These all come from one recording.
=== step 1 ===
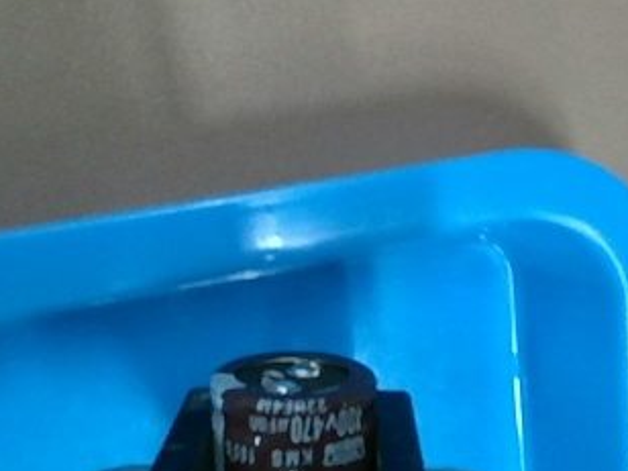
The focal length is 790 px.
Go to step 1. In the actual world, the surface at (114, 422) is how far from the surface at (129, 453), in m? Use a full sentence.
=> The surface at (114, 422) and the surface at (129, 453) sit about 0.008 m from each other.
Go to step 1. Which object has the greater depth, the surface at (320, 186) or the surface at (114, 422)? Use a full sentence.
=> In terms of distance to the camera, between the surface at (320, 186) and the surface at (114, 422) the larger belongs to the surface at (114, 422).
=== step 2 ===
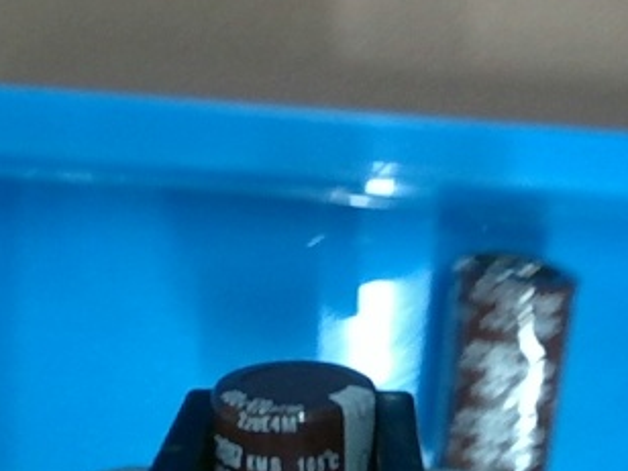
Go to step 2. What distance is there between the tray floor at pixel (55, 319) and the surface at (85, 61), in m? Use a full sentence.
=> The tray floor at pixel (55, 319) and the surface at (85, 61) sit about 0.065 m from each other.
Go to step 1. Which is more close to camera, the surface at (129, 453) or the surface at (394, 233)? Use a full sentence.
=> Weighing the surface at (129, 453) against the surface at (394, 233) for camera distance, the nearer is the surface at (394, 233).
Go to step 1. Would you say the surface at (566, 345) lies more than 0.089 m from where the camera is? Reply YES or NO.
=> YES
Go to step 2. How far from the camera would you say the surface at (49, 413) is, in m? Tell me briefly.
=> The depth at the surface at (49, 413) is 0.209 m.
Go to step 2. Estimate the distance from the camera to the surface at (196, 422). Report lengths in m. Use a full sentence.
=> In camera coordinates, the surface at (196, 422) has a depth of 0.151 m.
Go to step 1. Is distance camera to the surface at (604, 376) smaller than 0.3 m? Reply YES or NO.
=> YES
